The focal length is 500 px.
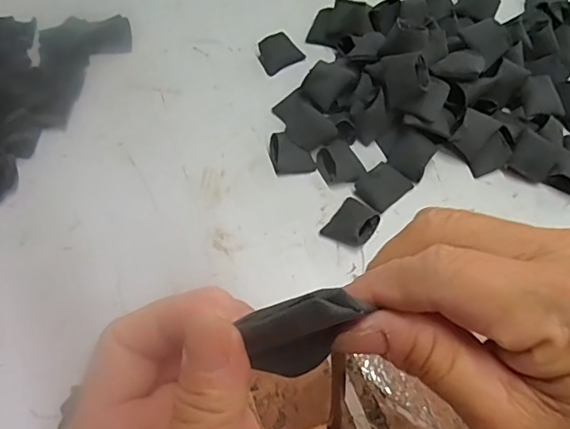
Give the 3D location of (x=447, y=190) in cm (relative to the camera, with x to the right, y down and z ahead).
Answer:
(14.6, -2.1, 45.0)

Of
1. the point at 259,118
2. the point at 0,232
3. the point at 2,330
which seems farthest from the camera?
the point at 259,118

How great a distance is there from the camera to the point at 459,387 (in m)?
0.14

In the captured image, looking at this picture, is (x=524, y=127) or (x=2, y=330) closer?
(x=2, y=330)

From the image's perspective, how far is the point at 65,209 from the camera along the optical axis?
44.9 centimetres

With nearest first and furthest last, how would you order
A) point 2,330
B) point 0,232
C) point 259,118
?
point 2,330 → point 0,232 → point 259,118

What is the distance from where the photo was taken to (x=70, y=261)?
0.42m

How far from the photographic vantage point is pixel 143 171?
0.47 m

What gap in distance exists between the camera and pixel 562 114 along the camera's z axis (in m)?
0.47

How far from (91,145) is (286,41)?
22.7 cm

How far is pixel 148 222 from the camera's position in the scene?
0.44 metres

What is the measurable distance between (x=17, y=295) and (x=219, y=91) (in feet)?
0.88

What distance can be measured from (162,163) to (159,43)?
162mm

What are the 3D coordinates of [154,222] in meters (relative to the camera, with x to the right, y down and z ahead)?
(-0.115, 0.007, 0.439)

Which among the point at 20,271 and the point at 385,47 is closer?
the point at 20,271

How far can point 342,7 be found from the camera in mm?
521

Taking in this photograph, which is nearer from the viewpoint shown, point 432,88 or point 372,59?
point 432,88

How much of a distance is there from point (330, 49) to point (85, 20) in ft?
0.92

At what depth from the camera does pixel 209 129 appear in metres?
0.49

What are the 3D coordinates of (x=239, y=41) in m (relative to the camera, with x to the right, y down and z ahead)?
(-0.051, -0.191, 0.554)

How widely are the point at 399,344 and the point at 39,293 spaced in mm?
349

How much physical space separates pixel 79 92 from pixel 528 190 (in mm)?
443

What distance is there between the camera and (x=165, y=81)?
0.52m
